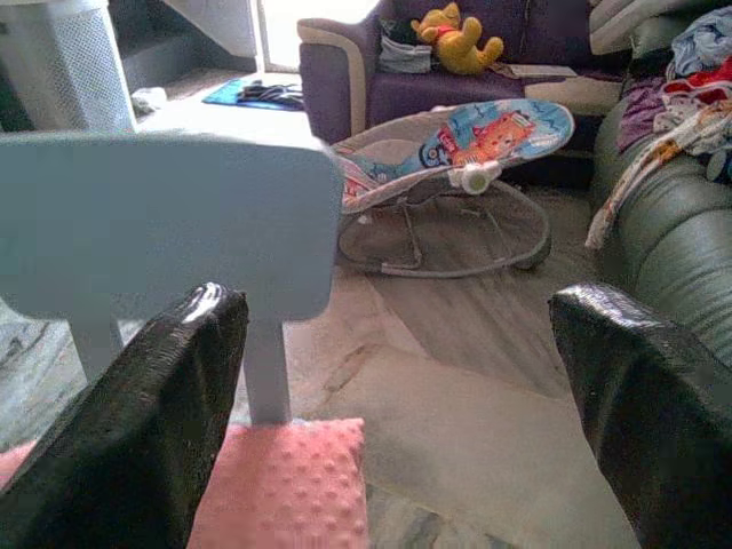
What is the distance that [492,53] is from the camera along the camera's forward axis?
140.3 cm

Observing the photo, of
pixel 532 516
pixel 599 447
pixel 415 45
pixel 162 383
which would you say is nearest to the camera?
pixel 162 383

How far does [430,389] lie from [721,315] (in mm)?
498

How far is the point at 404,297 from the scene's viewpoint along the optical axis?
43.19 inches

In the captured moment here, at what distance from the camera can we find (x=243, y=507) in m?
0.404

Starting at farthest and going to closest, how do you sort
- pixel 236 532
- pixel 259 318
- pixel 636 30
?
1. pixel 636 30
2. pixel 259 318
3. pixel 236 532

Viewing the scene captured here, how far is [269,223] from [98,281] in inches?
6.93

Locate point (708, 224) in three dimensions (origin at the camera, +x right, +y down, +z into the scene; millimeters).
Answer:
(489, -62, 658)

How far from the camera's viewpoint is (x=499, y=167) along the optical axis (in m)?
1.005

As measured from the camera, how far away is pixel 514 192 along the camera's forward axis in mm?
1057

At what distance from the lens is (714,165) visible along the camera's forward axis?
2.444 feet

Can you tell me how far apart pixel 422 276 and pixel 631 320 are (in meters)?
1.073

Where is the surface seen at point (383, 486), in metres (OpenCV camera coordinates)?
(0.034, 0.363, 0.778)

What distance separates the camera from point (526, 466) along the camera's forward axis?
799mm

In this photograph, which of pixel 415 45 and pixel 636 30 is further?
pixel 415 45

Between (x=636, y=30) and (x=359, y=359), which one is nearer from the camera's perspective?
(x=359, y=359)

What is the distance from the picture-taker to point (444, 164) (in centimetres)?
123.3

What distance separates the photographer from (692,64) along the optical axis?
89.3 cm

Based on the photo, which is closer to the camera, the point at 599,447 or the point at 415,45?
the point at 599,447

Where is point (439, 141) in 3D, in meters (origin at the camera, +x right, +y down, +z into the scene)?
(0.205, -0.342, 1.251)

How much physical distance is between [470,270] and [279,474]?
2.686 ft

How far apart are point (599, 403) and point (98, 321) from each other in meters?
0.493

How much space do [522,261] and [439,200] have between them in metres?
0.359
